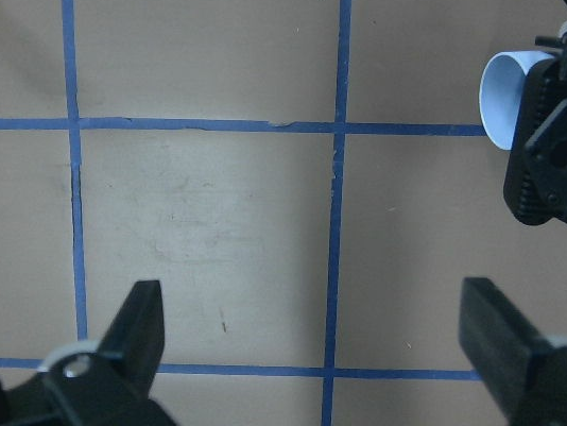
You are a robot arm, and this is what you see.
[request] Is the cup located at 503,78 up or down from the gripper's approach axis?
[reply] up
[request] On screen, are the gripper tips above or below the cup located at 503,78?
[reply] below
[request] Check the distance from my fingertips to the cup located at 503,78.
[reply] ~34 cm
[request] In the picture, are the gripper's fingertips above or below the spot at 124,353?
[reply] above
